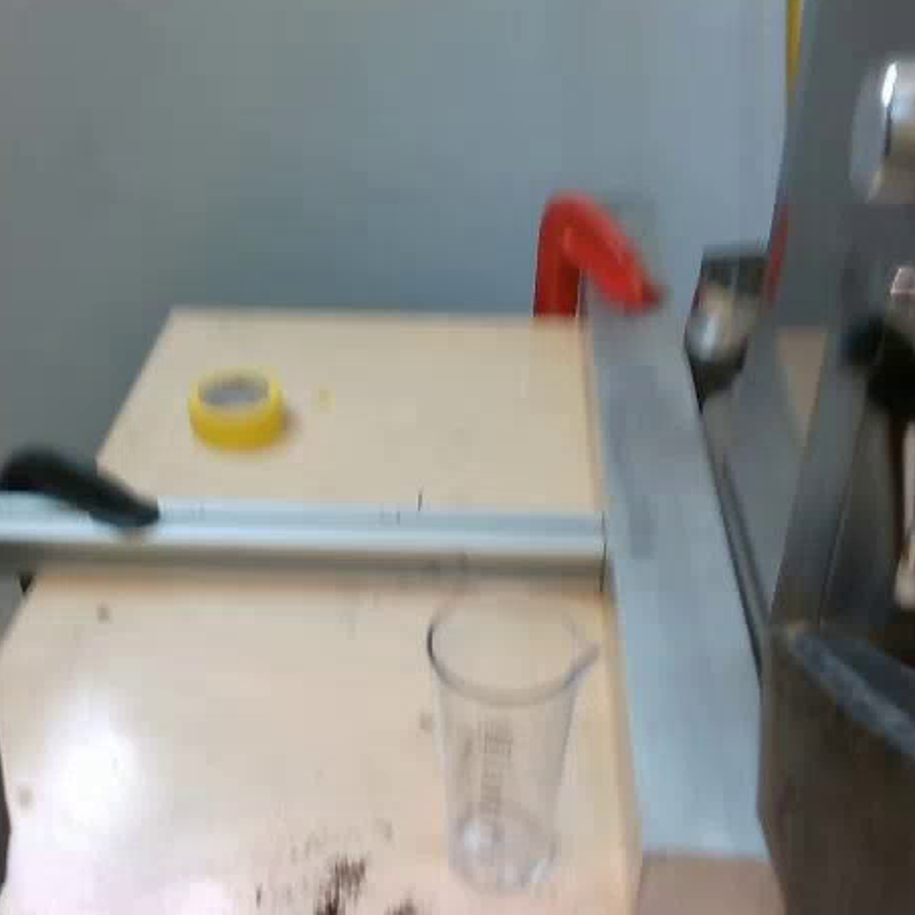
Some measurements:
- left or right: which way does the yellow tape roll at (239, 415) go to reach the red clamp?
= right
- Relative to the yellow tape roll, is the red clamp up or down in the image?
= up
- Hey, can you tell me if the yellow tape roll is narrower than 130 millimetres? (yes/no)
= yes
